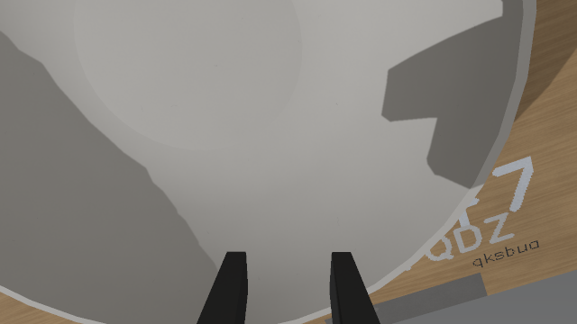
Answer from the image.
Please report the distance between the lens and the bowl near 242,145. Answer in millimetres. 169
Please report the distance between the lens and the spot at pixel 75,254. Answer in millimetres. 161
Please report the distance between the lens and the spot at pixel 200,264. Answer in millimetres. 171
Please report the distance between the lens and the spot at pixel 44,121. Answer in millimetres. 157
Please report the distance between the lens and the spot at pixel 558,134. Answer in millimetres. 172
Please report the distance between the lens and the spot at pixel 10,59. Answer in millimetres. 145
